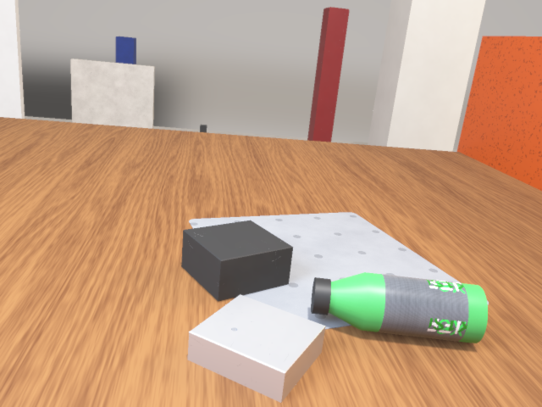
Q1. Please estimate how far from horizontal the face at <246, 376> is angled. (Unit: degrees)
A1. ~90 deg

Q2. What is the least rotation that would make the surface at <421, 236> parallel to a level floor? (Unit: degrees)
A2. ~0 deg

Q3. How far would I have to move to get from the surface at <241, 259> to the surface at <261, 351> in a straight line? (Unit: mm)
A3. ~115 millimeters

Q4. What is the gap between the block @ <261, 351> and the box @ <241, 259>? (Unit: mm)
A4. ~31 millimeters

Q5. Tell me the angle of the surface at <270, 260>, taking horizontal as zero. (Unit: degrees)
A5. ~90 deg

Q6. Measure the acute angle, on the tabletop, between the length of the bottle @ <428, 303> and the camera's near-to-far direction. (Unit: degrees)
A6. ~89 deg

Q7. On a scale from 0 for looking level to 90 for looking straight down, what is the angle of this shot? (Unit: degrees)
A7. ~18 deg

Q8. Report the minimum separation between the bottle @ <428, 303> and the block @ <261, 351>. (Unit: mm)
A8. ~22 millimeters

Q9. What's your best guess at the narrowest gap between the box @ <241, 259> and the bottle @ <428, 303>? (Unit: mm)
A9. ~47 millimeters

